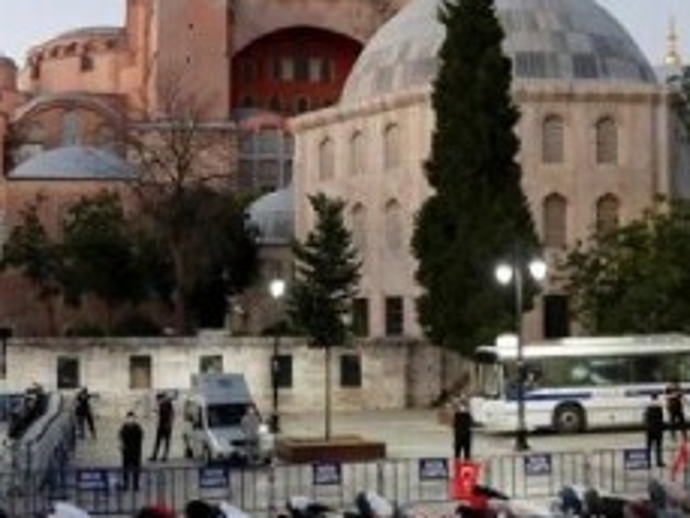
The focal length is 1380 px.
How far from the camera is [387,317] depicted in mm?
44552

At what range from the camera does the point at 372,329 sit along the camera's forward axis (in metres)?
44.9

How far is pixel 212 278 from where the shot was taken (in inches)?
1852

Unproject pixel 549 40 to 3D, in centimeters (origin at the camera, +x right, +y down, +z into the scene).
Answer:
(647, -695, 4433)

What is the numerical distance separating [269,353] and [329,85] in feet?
107

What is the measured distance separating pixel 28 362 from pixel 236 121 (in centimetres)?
2767

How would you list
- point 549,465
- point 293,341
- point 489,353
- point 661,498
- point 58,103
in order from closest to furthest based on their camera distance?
point 661,498 → point 549,465 → point 489,353 → point 293,341 → point 58,103

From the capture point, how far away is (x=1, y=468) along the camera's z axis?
19482 mm

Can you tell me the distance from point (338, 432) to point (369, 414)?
4194 millimetres

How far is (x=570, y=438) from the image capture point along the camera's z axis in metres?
28.7

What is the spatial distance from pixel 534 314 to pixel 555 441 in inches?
510

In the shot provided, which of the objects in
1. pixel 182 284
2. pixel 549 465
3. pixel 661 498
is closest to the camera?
pixel 661 498

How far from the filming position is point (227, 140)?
5923cm

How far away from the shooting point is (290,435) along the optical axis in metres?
30.4

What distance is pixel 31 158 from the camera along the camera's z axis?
2222 inches

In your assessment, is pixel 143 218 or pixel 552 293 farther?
pixel 143 218

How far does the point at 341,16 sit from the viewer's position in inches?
2630

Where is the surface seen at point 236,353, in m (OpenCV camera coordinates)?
(-2.87, 2.49, 36.18)

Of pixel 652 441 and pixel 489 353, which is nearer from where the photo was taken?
pixel 652 441

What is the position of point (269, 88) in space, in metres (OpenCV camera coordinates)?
(-3.66, -8.19, 66.18)

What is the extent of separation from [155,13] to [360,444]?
141 ft

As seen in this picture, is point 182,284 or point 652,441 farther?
point 182,284

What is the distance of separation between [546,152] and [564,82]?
85.8 inches
